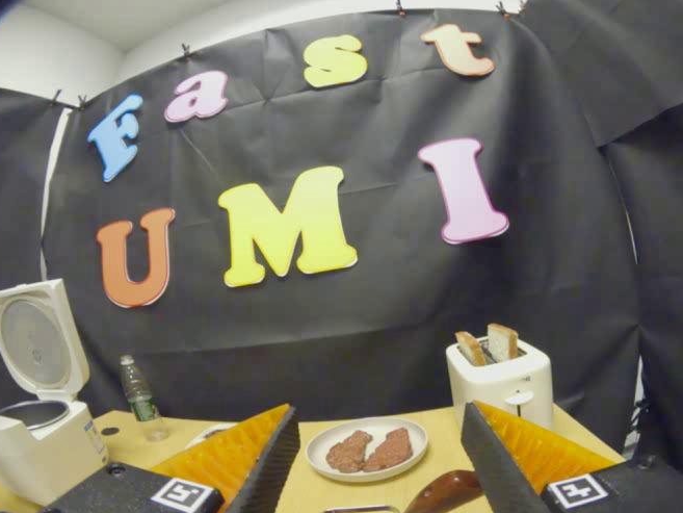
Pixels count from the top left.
pixel column 189, row 463 camera distance (cm): 8.7
more distant of pixel column 389, row 96 / pixel column 588, row 235: pixel column 389, row 96
range to pixel column 257, row 40 (cm): 92.0
greater camera distance (pixel column 120, row 288, pixel column 562, row 168): pixel column 120, row 288
pixel column 363, row 280 camera distance (cm): 77.1
